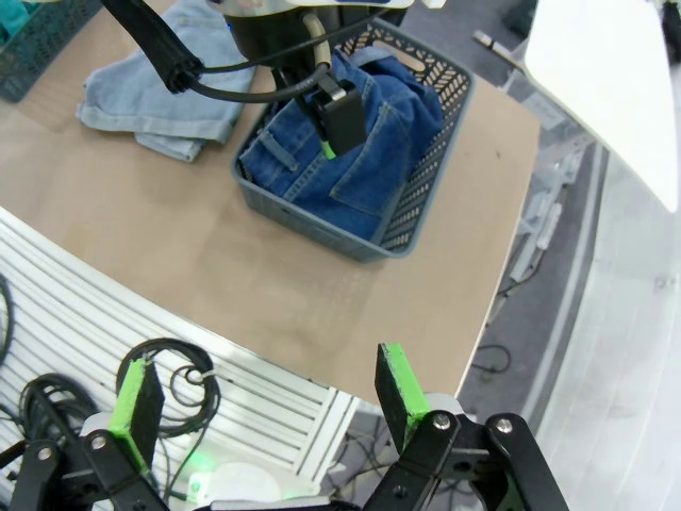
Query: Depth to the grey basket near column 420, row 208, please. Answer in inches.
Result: About 17.4 inches.
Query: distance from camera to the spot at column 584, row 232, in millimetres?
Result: That's 1702 millimetres.
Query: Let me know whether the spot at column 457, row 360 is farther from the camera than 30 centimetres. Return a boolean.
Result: true
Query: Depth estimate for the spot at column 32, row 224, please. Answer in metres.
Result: 0.444 metres or so.
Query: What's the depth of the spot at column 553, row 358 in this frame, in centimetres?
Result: Somewhere near 154.4 centimetres.
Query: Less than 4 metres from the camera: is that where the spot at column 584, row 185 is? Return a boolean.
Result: true
